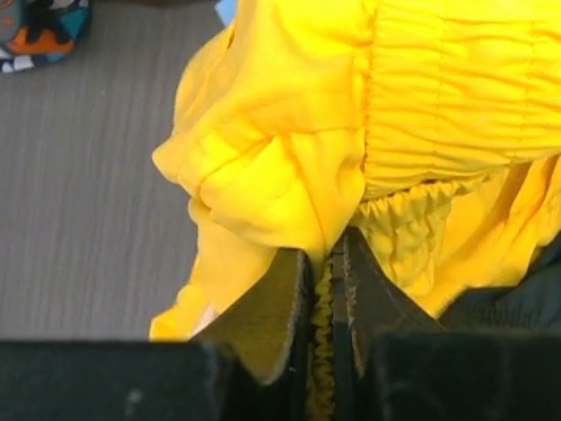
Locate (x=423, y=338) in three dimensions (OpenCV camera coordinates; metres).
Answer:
(0.008, 0.007, 0.035)

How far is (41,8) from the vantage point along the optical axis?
0.497m

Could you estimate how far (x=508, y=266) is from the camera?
333mm

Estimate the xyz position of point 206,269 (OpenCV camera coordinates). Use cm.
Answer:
(-1.7, 1.4, 15.1)

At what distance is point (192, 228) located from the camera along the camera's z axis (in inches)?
20.82

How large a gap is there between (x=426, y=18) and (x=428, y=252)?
7.1cm

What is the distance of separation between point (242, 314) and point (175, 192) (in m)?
0.449

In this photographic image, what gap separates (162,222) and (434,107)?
439mm

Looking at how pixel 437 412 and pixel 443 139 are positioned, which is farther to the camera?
pixel 443 139

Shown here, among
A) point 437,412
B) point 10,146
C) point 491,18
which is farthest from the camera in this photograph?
point 10,146

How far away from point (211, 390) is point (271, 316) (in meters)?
0.057

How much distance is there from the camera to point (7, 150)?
1.974 feet

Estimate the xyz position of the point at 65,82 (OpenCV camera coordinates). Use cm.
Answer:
(-19.3, -11.6, 56.9)

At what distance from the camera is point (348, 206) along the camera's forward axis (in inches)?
4.98

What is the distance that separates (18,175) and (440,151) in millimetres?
549

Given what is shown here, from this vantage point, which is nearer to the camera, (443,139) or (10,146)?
(443,139)

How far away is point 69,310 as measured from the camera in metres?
0.586

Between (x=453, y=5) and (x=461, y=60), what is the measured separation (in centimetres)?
1.1

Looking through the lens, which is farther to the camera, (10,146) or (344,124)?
(10,146)

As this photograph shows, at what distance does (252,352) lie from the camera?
77 mm

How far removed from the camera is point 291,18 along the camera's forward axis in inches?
4.75

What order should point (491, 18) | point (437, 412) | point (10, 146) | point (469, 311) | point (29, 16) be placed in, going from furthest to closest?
1. point (10, 146)
2. point (29, 16)
3. point (469, 311)
4. point (491, 18)
5. point (437, 412)

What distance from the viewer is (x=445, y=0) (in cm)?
11.9
